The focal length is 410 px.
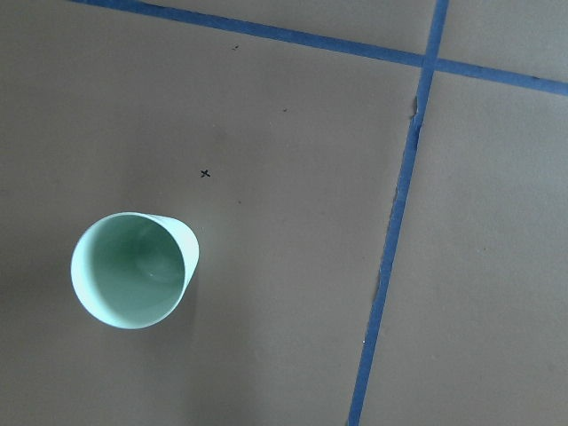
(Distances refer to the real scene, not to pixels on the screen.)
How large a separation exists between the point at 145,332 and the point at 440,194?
0.910 ft

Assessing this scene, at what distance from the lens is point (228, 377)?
35.6 cm

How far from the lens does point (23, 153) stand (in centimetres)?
34.4

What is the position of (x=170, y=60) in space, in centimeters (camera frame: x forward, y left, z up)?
(33.8, 9.4, 12.4)

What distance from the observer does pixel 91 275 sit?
286 mm

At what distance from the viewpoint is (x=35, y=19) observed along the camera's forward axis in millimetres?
336

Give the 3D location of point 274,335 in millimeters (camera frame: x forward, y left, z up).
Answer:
(353, 9, -107)

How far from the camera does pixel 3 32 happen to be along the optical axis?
0.337 m

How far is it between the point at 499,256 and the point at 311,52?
23.2cm

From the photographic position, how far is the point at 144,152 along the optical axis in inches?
13.52

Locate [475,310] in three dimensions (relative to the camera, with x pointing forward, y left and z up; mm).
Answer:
(350, -162, -84)

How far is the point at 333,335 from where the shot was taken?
13.88 inches

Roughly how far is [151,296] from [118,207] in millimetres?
85

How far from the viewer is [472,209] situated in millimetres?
344

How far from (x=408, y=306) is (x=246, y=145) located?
0.637 feet

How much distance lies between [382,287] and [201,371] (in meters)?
0.172

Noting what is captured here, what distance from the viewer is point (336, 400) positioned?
35.6 cm

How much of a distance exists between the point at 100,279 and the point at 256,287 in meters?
0.123
